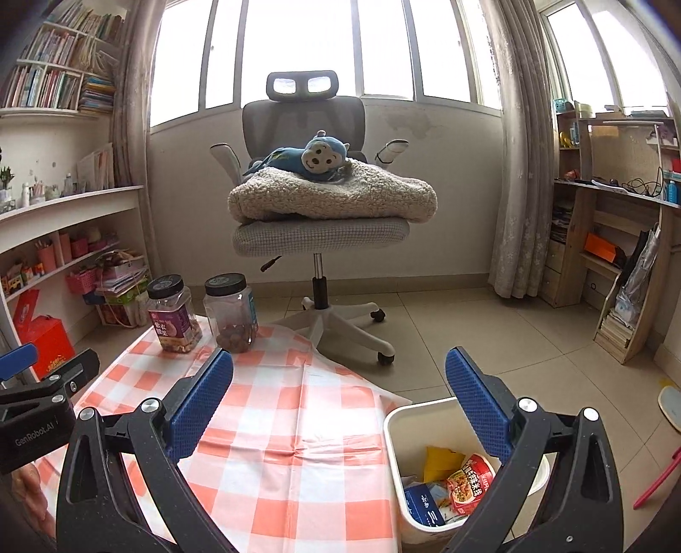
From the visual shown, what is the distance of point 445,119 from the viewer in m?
1.160

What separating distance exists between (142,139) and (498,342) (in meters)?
2.049

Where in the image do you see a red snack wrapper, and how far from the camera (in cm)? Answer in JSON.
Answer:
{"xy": [470, 483], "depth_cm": 29.5}

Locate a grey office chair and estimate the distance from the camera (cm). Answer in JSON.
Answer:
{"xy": [319, 230], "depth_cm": 59.9}

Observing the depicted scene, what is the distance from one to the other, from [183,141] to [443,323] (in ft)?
5.448

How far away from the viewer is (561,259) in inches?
41.24

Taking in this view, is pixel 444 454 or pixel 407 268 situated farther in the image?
pixel 407 268

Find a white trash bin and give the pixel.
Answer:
(394, 430)

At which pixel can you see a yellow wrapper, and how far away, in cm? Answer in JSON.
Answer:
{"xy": [441, 462], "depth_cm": 37.3}

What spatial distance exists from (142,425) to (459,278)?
159.3 cm

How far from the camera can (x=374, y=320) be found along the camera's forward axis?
1.175 m

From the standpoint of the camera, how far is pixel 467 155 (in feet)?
4.027

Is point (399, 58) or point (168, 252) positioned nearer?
point (399, 58)

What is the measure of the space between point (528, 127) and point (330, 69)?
42.50 inches

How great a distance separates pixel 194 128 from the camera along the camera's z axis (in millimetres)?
1114

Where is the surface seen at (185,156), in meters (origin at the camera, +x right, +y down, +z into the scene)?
(-0.863, -0.677, 1.159)

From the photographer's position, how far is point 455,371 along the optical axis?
0.100 meters

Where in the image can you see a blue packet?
(422, 506)

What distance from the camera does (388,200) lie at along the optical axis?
2.040 feet

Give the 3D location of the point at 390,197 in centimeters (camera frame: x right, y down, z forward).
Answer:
(12.2, -19.9, 62.1)

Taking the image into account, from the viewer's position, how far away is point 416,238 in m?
1.386

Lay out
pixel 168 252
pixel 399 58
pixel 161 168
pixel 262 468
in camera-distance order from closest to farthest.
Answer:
pixel 262 468 < pixel 399 58 < pixel 161 168 < pixel 168 252
